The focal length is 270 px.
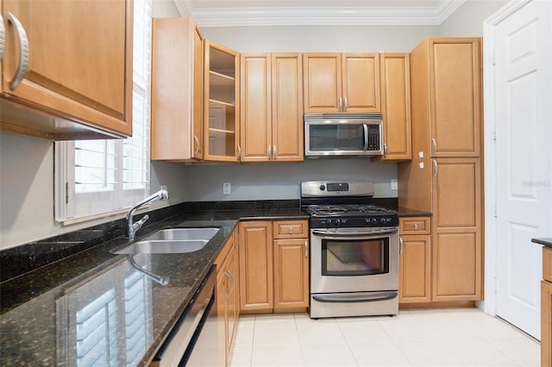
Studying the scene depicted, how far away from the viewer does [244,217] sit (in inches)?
89.8

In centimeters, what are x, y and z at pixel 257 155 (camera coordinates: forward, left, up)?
(255, 18, 27)

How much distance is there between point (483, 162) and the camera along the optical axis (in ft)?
7.59

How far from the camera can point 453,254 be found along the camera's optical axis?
2.35 meters

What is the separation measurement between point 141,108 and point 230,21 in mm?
1612

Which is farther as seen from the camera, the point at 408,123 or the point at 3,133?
the point at 408,123

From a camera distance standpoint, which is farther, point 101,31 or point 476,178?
point 476,178

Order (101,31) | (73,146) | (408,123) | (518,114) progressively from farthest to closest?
(408,123) → (518,114) → (73,146) → (101,31)

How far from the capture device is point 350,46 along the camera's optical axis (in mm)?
2889

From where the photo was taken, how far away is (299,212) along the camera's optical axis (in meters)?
2.53

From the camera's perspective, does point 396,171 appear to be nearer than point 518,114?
No

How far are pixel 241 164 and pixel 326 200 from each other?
38.6 inches

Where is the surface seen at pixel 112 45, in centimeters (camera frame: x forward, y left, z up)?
(87, 53, 45)

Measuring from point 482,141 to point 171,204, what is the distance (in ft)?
9.15

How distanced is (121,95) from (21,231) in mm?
584

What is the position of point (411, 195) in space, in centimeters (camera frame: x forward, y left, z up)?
(264, -135, -12)

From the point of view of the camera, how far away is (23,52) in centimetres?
52

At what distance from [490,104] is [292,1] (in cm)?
207

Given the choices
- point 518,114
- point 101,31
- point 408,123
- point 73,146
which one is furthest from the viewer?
point 408,123

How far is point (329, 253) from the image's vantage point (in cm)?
227

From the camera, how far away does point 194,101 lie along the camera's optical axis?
6.64 feet

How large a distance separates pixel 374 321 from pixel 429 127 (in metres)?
1.75

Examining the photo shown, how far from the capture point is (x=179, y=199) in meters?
2.61
